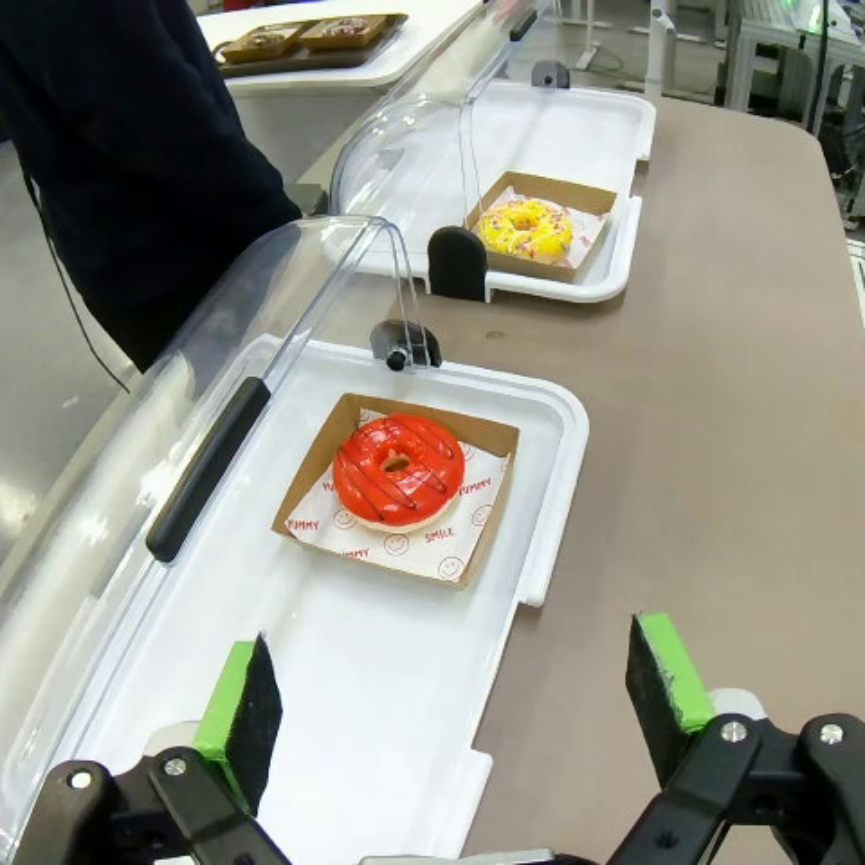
1. Which direction on screen, down or up, brings the yellow sprinkled donut located at 530,229 to the red-glazed donut located at 397,469?
down
2. Is the 19 centimeters finger gap too small to fit the red-glazed donut located at 397,469? True or false?
False
3. Horizontal direction for moving the yellow sprinkled donut located at 530,229 to the red-glazed donut located at 397,469? (left/right)
left
